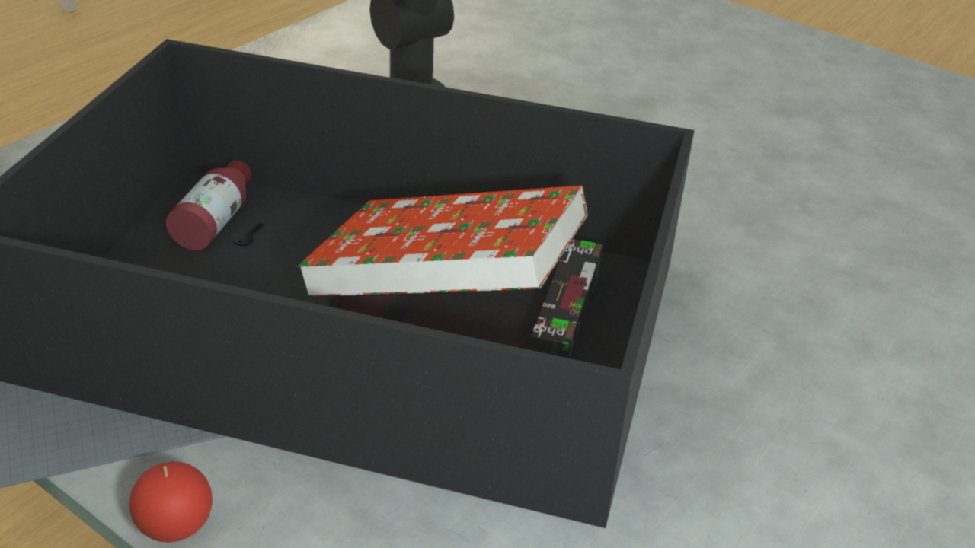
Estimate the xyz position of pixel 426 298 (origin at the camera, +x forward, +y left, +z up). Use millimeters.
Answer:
(1164, 64, -26)

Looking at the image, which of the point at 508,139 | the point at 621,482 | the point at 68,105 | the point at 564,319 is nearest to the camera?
the point at 621,482

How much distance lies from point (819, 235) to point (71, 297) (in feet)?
2.734

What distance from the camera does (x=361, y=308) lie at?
103.6cm

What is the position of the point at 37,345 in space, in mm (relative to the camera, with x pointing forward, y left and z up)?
(993, 405, -64)

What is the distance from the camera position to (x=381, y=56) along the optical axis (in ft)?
5.329

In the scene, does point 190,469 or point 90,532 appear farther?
point 90,532

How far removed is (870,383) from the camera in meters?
1.099

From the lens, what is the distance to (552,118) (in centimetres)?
116.6

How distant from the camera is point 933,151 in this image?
4.843 ft

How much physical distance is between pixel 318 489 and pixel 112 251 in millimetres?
419

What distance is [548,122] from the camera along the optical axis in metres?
1.170

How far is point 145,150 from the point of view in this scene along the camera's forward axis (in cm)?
123.7

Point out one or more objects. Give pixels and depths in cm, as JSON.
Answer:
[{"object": "bottle", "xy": [209, 205], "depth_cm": 119.9}, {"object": "key", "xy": [247, 237], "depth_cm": 123.2}]

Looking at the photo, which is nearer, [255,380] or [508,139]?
[255,380]

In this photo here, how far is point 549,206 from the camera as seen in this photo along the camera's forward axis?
40.49 inches

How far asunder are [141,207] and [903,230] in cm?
89.3

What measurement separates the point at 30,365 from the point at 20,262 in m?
0.124
